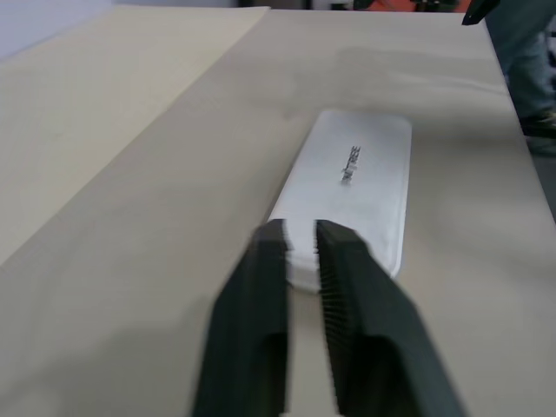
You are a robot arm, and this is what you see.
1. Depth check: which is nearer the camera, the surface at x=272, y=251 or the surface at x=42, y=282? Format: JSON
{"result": "surface at x=272, y=251"}
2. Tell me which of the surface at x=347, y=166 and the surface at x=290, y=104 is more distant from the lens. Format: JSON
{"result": "surface at x=290, y=104"}
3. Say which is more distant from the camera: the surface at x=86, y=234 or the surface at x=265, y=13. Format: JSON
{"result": "surface at x=265, y=13"}
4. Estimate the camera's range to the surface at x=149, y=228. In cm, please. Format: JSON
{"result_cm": 25.1}
